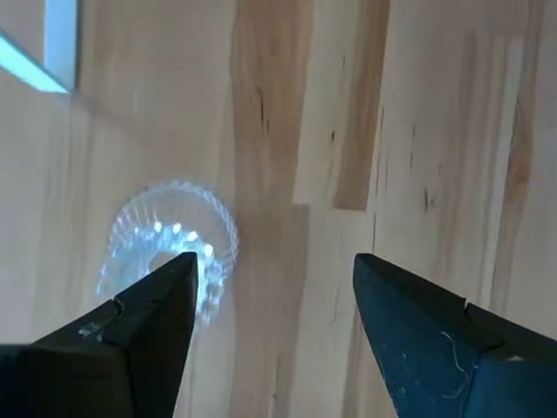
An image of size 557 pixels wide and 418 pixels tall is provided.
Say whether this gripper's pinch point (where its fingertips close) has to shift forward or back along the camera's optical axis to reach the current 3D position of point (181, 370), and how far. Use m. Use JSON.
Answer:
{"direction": "back", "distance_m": 0.022}

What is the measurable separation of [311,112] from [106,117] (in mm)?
112

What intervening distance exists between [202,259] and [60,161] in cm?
9.1

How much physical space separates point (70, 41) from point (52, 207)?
87 millimetres

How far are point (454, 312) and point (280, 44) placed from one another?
7.04 inches

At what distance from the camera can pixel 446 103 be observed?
0.233 m

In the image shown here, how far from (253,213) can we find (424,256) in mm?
108

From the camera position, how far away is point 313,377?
8.75 inches

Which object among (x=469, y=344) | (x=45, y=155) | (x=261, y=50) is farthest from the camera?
(x=261, y=50)

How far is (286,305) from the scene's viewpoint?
8.53 inches

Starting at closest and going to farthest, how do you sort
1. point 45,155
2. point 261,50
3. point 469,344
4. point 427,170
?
point 469,344 → point 45,155 → point 261,50 → point 427,170

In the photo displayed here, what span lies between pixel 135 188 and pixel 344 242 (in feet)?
0.399

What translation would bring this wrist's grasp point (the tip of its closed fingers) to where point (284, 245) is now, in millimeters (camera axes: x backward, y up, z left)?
(-105, -1, -3)

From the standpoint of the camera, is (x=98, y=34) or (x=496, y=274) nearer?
(x=98, y=34)

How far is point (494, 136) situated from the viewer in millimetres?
241

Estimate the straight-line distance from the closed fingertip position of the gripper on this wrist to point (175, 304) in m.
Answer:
0.037

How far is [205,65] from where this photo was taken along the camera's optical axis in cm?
20.1

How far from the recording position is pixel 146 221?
198mm

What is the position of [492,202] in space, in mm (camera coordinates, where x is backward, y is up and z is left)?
(-243, 4, -131)

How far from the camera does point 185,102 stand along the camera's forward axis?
0.200m

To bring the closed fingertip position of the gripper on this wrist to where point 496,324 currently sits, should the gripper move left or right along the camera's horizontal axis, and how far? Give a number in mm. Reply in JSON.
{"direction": "right", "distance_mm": 38}

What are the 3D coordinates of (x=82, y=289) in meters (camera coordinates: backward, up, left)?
(-0.191, -0.043, 0.105)

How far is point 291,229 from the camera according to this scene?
0.708ft

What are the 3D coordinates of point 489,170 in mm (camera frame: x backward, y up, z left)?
(-242, 24, -128)

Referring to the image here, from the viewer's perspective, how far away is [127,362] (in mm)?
56

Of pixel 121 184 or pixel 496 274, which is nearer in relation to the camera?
pixel 121 184
